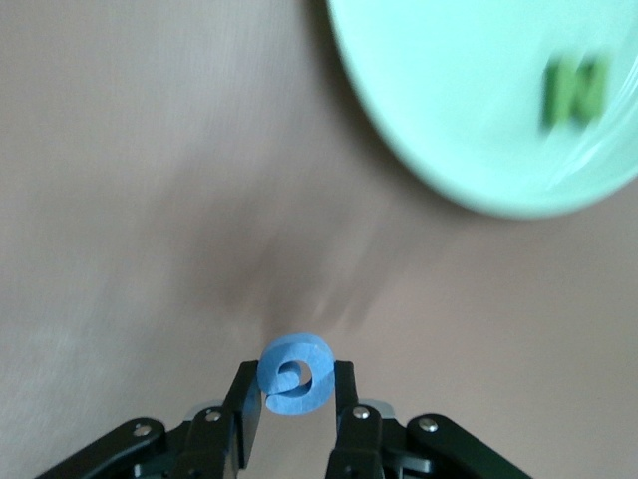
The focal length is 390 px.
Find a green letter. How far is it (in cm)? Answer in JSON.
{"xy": [577, 92], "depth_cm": 18.6}
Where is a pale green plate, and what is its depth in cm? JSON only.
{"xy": [449, 111], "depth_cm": 17.5}
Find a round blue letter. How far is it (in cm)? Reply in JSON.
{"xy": [294, 360], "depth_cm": 15.5}
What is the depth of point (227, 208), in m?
0.165
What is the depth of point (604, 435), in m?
0.258
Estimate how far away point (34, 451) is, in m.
0.167
